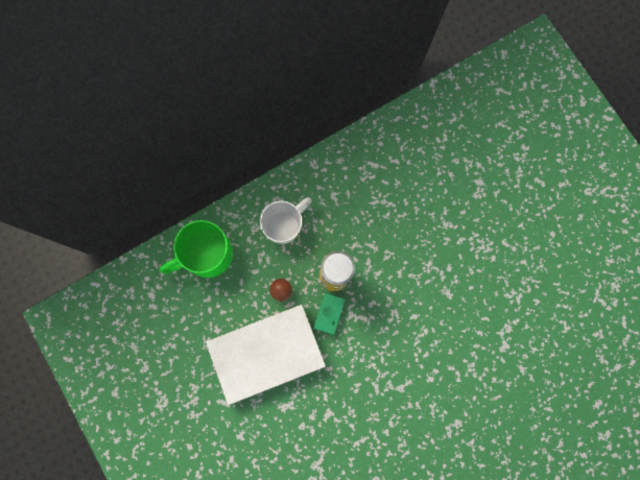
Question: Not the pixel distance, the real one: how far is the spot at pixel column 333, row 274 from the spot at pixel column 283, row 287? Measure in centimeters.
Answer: 12.6

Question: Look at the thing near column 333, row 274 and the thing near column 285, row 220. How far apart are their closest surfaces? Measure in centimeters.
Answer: 6.6

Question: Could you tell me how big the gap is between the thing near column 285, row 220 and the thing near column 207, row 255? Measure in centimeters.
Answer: 6.0

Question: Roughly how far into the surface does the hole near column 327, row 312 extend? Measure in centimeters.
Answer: 0.4

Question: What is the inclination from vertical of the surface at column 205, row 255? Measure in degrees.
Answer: 90

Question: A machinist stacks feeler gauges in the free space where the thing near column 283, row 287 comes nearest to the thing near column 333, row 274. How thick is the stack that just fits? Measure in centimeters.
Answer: 5.1

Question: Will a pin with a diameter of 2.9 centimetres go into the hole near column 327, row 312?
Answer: No

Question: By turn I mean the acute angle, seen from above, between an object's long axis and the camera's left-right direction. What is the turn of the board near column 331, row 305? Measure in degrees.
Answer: 73

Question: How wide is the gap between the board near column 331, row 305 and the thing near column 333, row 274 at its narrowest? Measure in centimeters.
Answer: 0.8

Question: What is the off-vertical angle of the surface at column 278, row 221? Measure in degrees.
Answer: 89

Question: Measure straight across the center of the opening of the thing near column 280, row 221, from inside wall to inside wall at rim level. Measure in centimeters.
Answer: 6.8

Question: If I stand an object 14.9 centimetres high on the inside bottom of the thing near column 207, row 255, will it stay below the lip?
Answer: No

